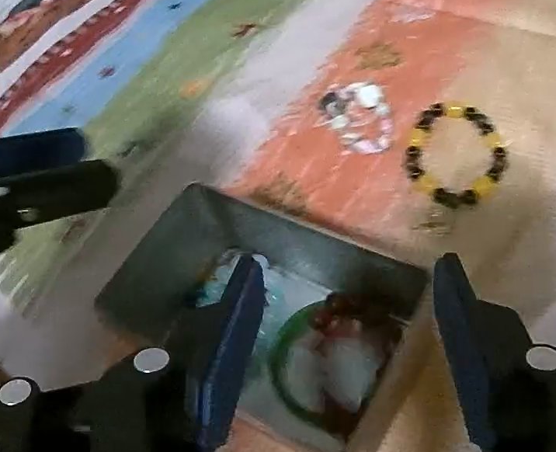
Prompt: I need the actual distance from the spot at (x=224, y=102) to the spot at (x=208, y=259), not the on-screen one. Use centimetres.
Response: 15.5

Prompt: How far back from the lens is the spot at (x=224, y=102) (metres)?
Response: 0.382

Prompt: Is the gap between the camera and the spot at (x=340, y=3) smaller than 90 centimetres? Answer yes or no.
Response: yes

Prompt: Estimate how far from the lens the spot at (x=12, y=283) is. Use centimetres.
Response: 33.8

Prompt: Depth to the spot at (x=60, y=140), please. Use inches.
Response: 8.0

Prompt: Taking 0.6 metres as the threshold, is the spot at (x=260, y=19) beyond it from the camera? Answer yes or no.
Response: no

